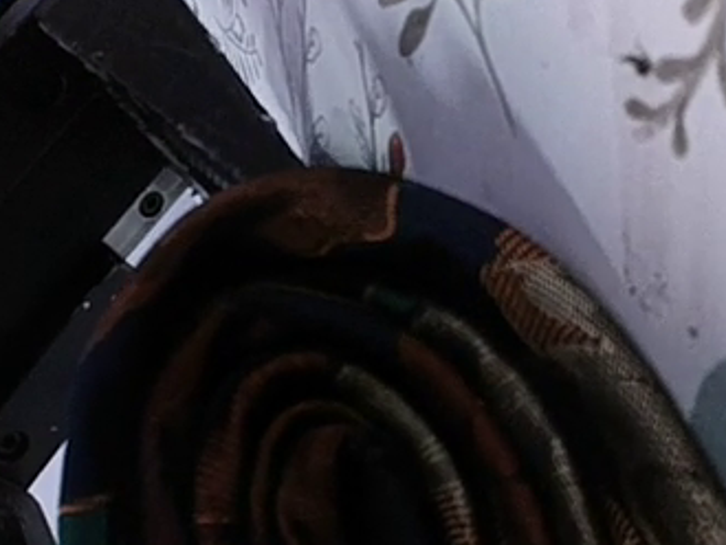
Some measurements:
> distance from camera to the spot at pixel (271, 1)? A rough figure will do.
That's 15 cm.
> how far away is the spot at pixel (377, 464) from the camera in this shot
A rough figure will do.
I'd say 7 cm.
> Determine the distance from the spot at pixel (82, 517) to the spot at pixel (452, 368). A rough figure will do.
approx 3 cm
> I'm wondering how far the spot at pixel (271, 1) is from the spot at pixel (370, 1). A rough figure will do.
I'd say 6 cm.
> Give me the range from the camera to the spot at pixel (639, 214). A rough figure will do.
I'd say 5 cm.
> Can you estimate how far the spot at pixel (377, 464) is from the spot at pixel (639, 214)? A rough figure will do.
3 cm
